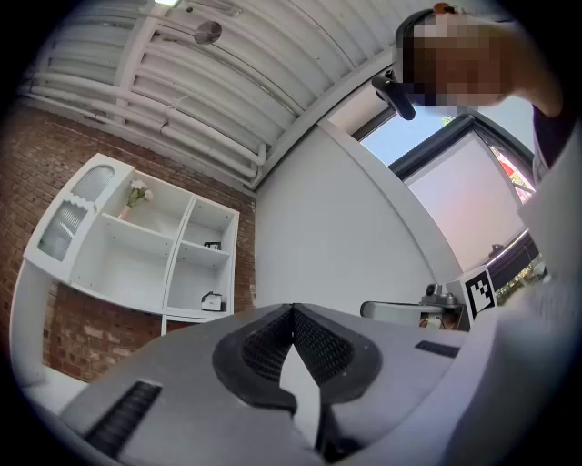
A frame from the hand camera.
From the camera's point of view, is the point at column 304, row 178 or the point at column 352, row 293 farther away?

It's the point at column 304, row 178.

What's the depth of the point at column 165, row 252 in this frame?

It's 581 mm away.

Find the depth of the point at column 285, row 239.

Somewhere near 975 mm.

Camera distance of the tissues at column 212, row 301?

Its depth is about 510 mm.

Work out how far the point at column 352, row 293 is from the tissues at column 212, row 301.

I'd say 605 mm.

